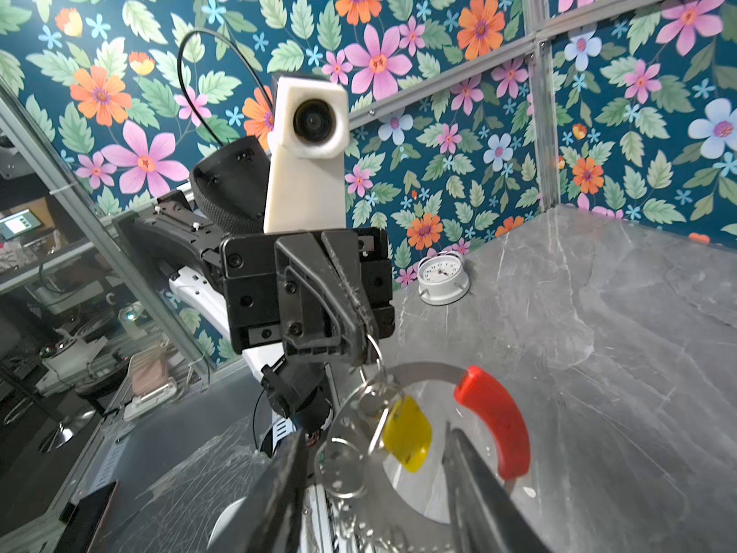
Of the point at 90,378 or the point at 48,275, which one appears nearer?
the point at 48,275

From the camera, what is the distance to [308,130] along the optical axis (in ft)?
0.516

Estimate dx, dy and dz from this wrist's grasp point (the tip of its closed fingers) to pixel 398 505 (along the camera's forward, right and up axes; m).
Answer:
(0.012, 0.009, -0.026)

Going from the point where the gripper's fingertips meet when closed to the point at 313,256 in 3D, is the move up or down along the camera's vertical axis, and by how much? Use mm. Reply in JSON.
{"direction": "up", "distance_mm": 57}

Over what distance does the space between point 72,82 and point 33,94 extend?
0.061m

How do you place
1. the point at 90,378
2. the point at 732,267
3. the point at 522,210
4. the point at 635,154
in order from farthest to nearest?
the point at 90,378
the point at 522,210
the point at 635,154
the point at 732,267

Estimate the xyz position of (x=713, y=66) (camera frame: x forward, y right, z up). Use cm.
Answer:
(46.2, 54.0, 31.0)

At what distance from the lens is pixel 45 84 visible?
525 mm

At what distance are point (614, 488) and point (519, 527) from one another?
40.2 centimetres

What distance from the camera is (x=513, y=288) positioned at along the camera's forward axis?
0.637 metres

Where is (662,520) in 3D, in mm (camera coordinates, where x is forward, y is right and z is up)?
(303, 286, -224)

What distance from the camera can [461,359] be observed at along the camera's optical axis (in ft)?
1.787

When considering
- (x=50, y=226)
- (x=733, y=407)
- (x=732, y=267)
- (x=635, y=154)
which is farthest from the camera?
(x=50, y=226)

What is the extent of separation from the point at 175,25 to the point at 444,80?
20.96 inches

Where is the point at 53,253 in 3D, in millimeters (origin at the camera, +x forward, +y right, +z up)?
(680, -678, 48)

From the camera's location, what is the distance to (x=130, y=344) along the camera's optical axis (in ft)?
3.536

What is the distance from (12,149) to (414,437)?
917 mm

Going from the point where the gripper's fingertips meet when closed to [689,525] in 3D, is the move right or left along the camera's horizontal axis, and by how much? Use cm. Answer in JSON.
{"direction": "right", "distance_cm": 30.2}

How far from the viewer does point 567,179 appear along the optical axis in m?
0.815

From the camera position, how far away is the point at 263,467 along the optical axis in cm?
51.1

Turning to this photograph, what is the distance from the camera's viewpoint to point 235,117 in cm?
62.5

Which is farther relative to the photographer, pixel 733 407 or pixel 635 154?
pixel 635 154

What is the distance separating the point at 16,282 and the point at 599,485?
1043mm

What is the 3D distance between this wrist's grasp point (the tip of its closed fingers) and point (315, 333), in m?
0.082

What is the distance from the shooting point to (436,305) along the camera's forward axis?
0.684 meters

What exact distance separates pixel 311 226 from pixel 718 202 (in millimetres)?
743

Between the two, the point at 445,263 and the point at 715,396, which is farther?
the point at 445,263
